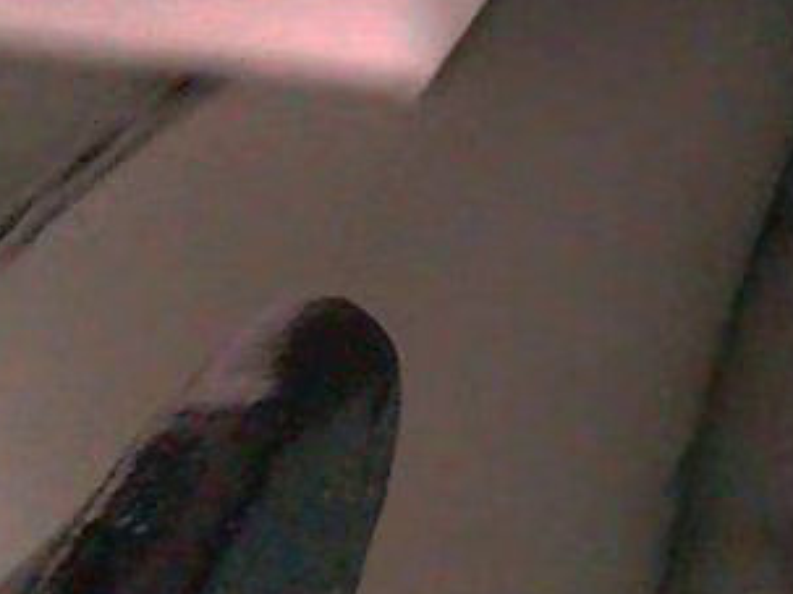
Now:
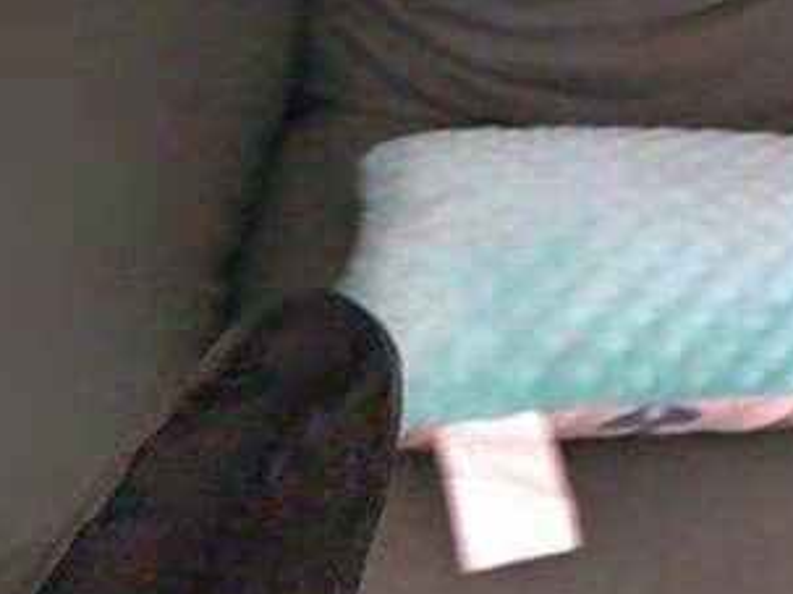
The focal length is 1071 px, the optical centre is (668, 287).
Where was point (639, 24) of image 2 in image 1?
out of view
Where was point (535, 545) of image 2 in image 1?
out of view
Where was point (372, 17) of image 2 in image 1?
out of view
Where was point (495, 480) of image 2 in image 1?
out of view
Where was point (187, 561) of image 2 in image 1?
on the gripper
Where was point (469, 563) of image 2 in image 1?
out of view
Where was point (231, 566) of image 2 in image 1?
on the gripper
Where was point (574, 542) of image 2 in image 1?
out of view
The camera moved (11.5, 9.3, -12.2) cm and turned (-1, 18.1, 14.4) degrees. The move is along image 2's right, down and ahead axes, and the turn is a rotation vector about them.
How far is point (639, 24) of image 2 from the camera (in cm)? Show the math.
In image 1: out of view, so can't triangulate
Depth by eye ≈ 81.4 cm
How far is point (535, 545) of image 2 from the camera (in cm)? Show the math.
In image 1: out of view, so can't triangulate
Depth by eye ≈ 46.2 cm
